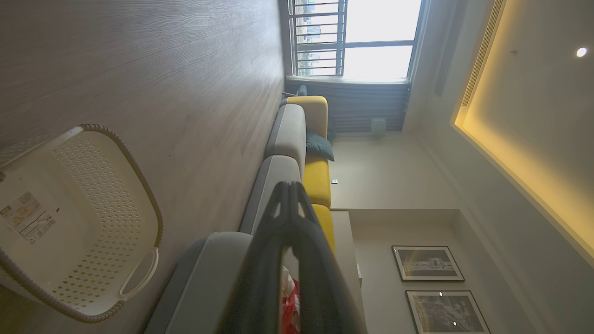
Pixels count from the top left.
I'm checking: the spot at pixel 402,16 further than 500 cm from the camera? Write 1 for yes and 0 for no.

0

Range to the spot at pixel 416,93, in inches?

139.4 in

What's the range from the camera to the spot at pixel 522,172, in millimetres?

2207 mm

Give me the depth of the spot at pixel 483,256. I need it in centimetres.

206.0 cm

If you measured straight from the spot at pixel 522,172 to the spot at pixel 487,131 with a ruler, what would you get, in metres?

0.693 m

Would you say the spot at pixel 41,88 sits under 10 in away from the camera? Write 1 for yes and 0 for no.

0

